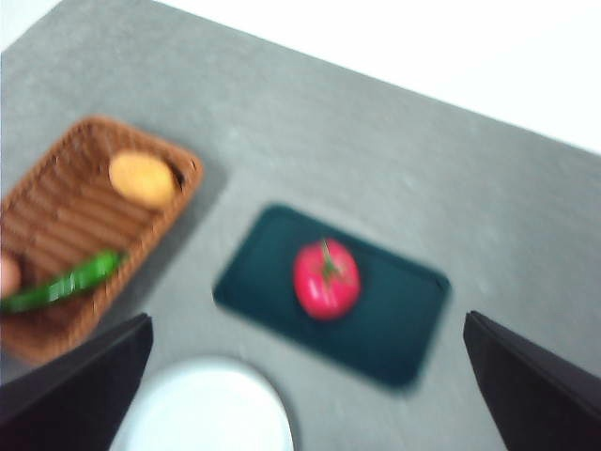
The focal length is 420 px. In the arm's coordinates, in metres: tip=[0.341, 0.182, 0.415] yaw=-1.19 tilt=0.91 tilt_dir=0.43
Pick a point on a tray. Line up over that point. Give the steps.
Tray: at (404, 324)
Spot straight below the gripper: (322, 437)
Offset right in the picture ≈ 0.099 m
Offset up in the picture ≈ 0.120 m
Picture right, in the arm's axes = (cos(yaw), sin(yaw)) = (cos(-1.19), sin(-1.19)) = (0.372, -0.928)
Picture up, in the arm's axes = (-sin(yaw), cos(yaw)) = (0.928, 0.372)
Move = offset right * picture right + offset up * picture up = 0.099 * (0.372, -0.928) + 0.120 * (0.928, 0.372) = (0.148, -0.047) m
Target = tip + move = (0.341, 0.182) + (0.148, -0.047) = (0.489, 0.135) m
Distance to move = sqrt(0.148^2 + (-0.047)^2) = 0.155 m
Lined up before moving (within 0.02 m)? 0.155 >= 0.02, so no
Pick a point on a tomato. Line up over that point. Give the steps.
Tomato: at (326, 278)
Spot straight below the gripper: (322, 437)
Offset right in the picture ≈ 0.006 m
Offset up in the picture ≈ 0.149 m
Picture right, in the arm's axes = (cos(yaw), sin(yaw)) = (cos(-1.19), sin(-1.19)) = (0.372, -0.928)
Picture up, in the arm's axes = (-sin(yaw), cos(yaw)) = (0.928, 0.372)
Move = offset right * picture right + offset up * picture up = 0.006 * (0.372, -0.928) + 0.149 * (0.928, 0.372) = (0.141, 0.050) m
Target = tip + move = (0.341, 0.182) + (0.141, 0.050) = (0.482, 0.232) m
Distance to move = sqrt(0.141^2 + 0.050^2) = 0.150 m
Lined up before moving (within 0.02 m)? 0.150 >= 0.02, so no
